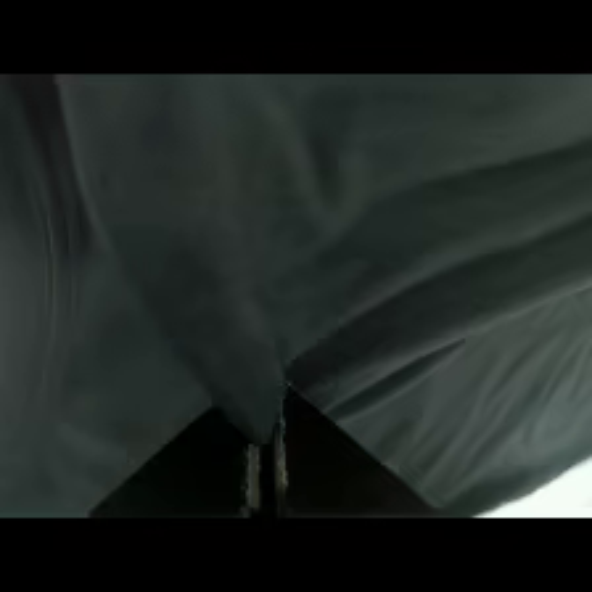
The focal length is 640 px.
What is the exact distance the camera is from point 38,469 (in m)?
0.223

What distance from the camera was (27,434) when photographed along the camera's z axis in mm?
213

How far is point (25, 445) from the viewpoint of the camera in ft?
0.702

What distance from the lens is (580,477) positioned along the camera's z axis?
1.613ft

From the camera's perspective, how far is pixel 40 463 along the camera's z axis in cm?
22.2

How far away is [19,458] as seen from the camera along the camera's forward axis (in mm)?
215

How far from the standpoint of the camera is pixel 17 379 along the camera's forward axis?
19.9 centimetres
